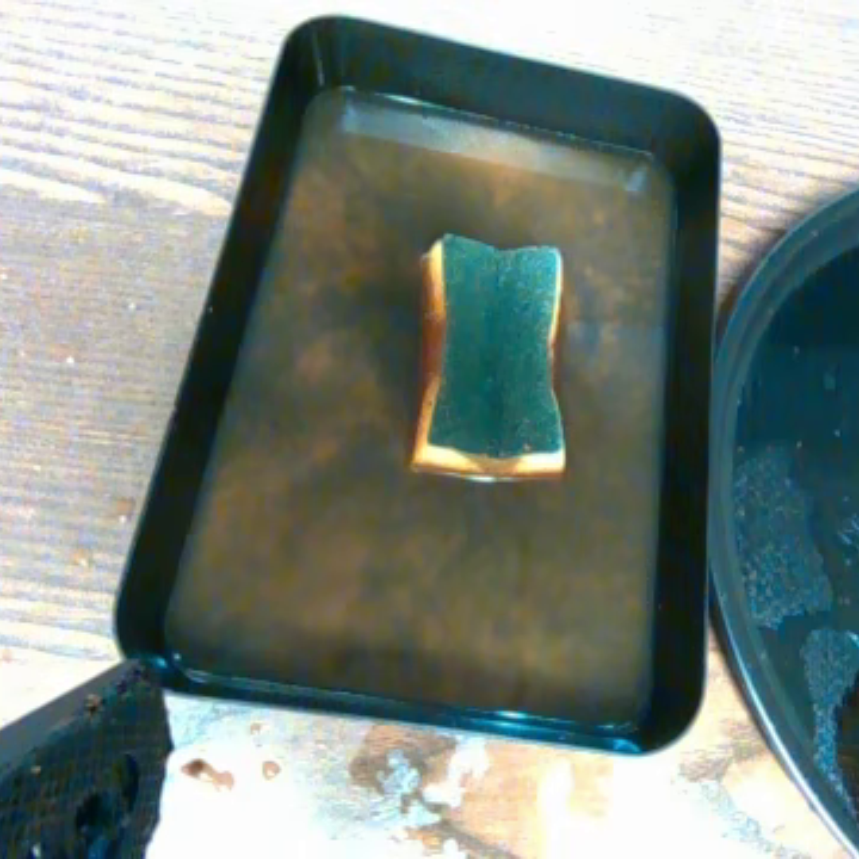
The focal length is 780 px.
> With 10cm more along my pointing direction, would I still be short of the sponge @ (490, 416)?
Yes
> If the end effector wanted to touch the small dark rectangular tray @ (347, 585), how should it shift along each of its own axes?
5.6cm left / 10.0cm down / 15.4cm forward
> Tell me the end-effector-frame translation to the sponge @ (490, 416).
0.5cm left / 4.6cm down / 18.3cm forward
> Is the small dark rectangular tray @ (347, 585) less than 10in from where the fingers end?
Yes
